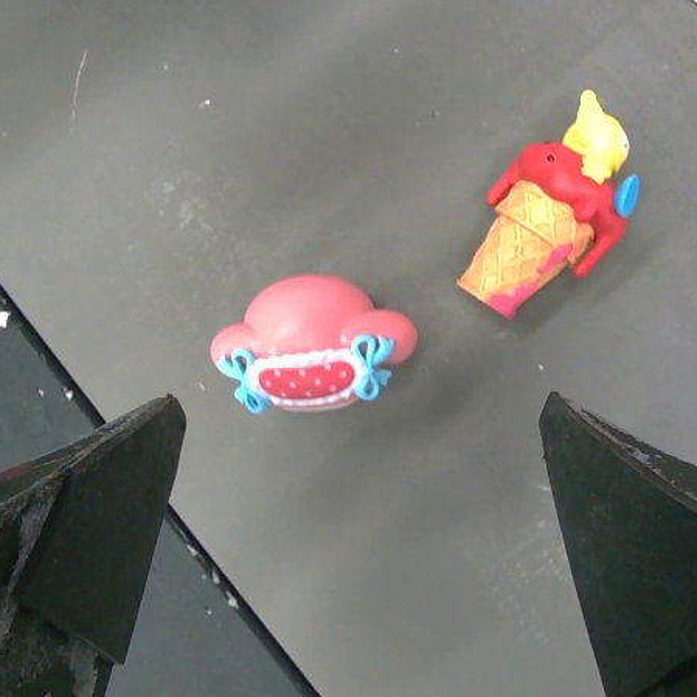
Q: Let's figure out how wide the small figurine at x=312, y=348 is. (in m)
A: 0.045 m.
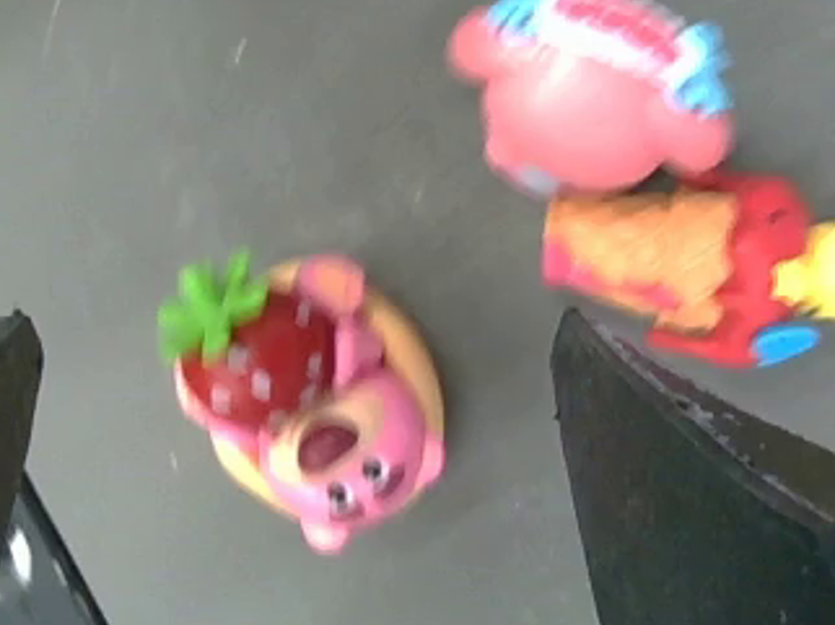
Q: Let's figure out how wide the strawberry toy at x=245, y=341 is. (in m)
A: 0.034 m.
